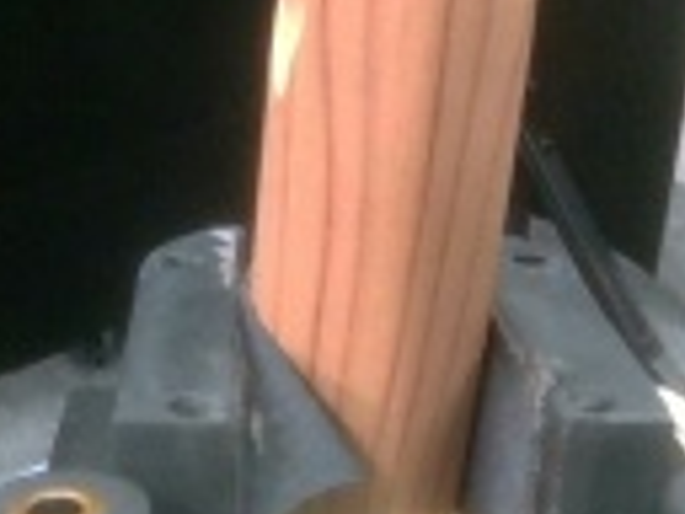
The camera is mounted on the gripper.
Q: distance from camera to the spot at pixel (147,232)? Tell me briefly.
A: Somewhere near 1.3m.
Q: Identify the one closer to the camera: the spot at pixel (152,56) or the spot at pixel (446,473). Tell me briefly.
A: Looks like the spot at pixel (446,473).
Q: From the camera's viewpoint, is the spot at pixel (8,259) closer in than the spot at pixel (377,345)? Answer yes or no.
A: no
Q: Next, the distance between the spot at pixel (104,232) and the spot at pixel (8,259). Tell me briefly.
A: It's about 0.1m.
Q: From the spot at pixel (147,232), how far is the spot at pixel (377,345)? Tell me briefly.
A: Somewhere around 1.2m.
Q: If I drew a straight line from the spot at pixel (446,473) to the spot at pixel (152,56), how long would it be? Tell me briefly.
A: About 1.2m apart.
